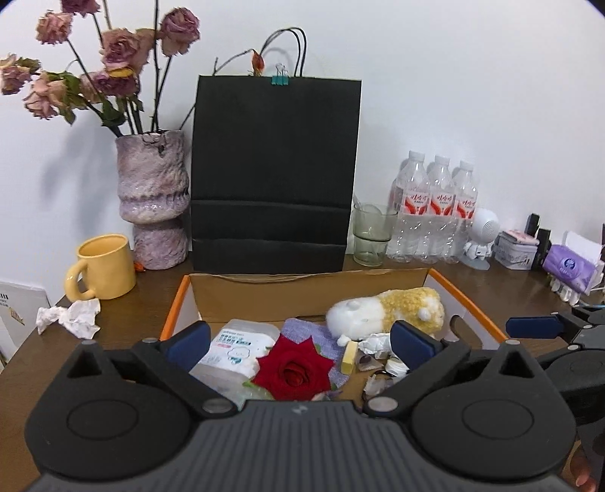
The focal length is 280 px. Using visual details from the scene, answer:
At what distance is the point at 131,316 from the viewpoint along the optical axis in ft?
1.107

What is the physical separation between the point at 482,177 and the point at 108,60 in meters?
0.739

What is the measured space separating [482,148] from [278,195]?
0.483 meters

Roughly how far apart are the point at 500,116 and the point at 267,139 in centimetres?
54.7

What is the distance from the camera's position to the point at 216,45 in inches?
15.98

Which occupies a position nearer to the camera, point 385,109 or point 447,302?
point 447,302

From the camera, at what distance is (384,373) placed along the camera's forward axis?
0.277m

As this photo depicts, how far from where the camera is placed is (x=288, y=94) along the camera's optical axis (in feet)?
1.223

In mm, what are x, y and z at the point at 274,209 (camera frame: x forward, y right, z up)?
(433, -41, 67)

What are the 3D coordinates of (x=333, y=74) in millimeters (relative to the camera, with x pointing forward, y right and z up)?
(448, 60, 332)

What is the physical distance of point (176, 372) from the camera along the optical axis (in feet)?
0.235

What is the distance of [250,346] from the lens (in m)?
0.247

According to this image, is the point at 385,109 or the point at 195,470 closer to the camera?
the point at 195,470

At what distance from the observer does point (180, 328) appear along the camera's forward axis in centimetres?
25.6

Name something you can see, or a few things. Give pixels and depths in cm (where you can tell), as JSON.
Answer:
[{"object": "black paper bag", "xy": [274, 170], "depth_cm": 41.2}, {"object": "yellow mug", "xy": [104, 267], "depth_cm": 34.5}, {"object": "crumpled tissue", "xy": [72, 316], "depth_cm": 28.7}, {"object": "purple cloth", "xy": [303, 331]}, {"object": "yellow block", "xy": [350, 358], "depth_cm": 27.2}, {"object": "plush toy", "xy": [382, 312], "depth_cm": 30.9}]

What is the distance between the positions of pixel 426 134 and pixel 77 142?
761 mm

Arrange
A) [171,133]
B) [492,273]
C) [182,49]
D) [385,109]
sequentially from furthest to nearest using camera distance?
[492,273]
[385,109]
[171,133]
[182,49]

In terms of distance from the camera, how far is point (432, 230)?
53.3 centimetres
